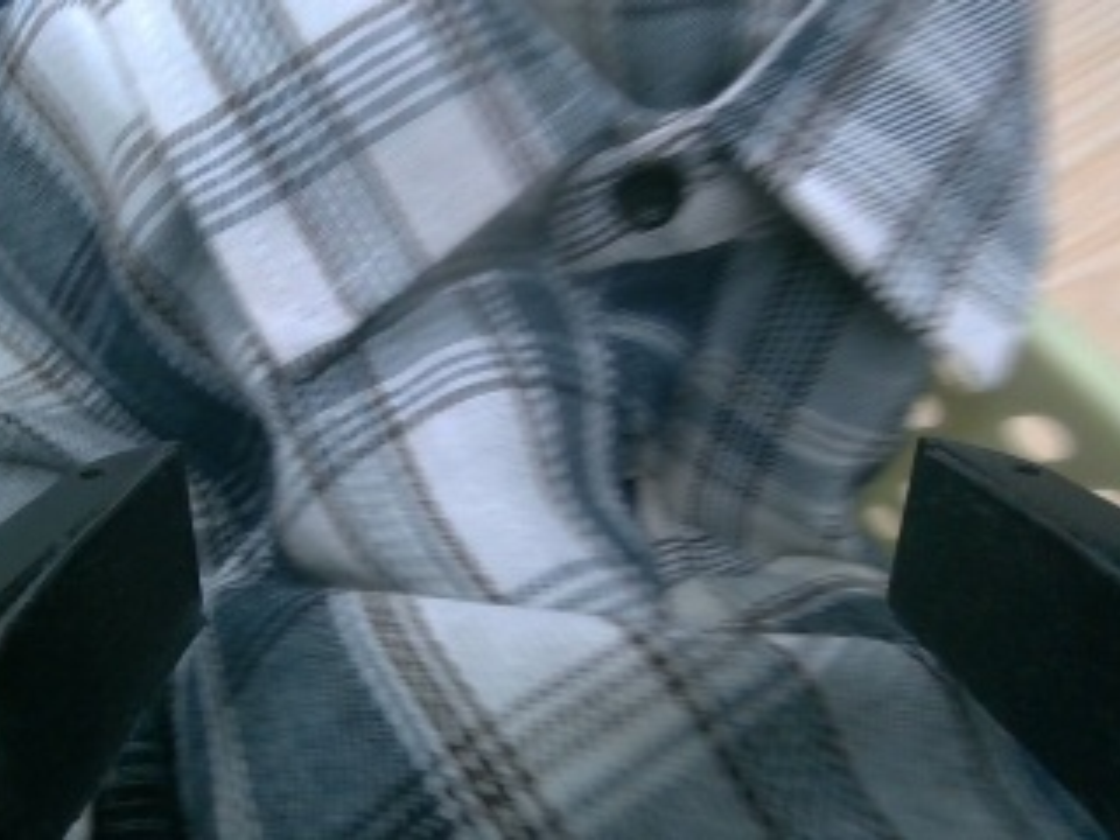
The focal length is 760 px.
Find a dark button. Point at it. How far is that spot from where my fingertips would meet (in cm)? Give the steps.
Where the fingertips would meet: pixel (534, 470), depth ≈ 11.4 cm
Dark button: pixel (649, 194), depth ≈ 11.4 cm
Ahead = object depth - fingertip depth = 11.4 - 11.4 = 0.0 cm
Right of the fingertips ≈ 1.7 cm
Down from the fingertips ≈ -4.1 cm
Total distance = sqrt(ahead^2 + right^2 + down^2) = sqrt(0.0^2 + 1.7^2 + (-4.1)^2) = 4.4 cm
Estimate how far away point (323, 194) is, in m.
0.10
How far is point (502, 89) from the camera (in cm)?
10.5
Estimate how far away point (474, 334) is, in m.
0.10
